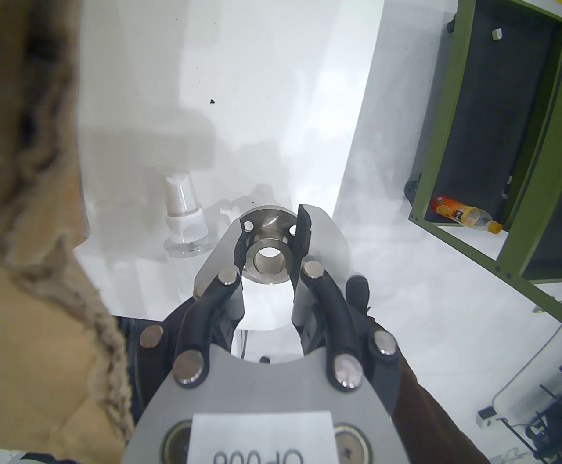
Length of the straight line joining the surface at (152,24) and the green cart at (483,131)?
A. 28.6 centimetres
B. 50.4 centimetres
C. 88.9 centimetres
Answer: C. 88.9 centimetres
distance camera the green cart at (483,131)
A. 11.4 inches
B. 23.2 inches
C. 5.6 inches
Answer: B. 23.2 inches
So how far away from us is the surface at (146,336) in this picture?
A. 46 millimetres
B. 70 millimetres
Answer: B. 70 millimetres
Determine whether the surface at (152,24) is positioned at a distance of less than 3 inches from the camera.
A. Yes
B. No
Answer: B. No
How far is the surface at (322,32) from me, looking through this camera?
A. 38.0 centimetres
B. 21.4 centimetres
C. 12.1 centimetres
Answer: C. 12.1 centimetres
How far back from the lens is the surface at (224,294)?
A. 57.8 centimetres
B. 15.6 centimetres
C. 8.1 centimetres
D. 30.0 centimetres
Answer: C. 8.1 centimetres
